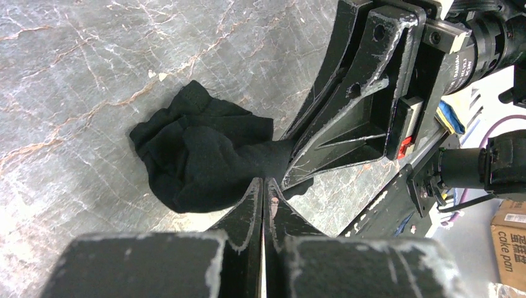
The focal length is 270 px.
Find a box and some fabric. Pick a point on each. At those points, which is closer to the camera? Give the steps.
Box: pixel (508, 223), depth ≈ 59.6 cm
Fabric: pixel (207, 148), depth ≈ 15.4 cm
Compare the depths: 15.4 < 59.6
Closer: fabric
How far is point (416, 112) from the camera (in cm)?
16.2
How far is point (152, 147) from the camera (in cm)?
17.0
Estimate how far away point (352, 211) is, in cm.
30.8
